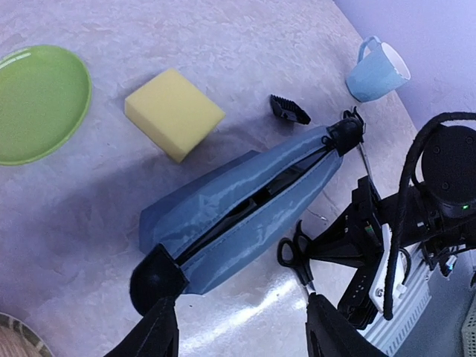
Would a robot that believes the scissors at (291,256) is further right than the yellow sponge at (167,108) in this view be mistaken?
no
Taking error as where the robot ended minus where it should be, in image x increasing rightward: if it should be at the yellow sponge at (167,108) but ended at the scissors at (291,256), is the error positive or negative?
positive
